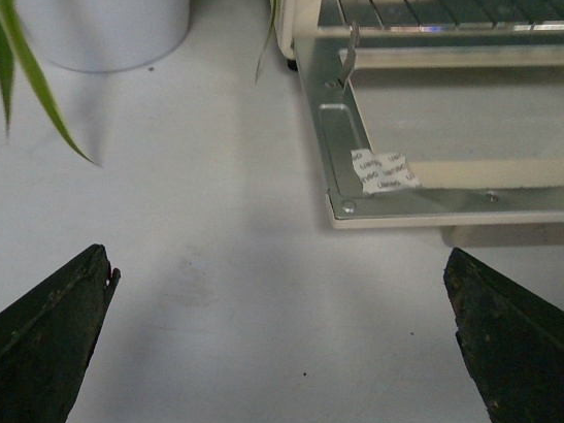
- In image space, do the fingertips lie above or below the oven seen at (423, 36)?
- below
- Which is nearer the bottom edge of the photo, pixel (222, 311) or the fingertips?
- pixel (222, 311)
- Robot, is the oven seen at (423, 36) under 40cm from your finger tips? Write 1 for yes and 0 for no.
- 1
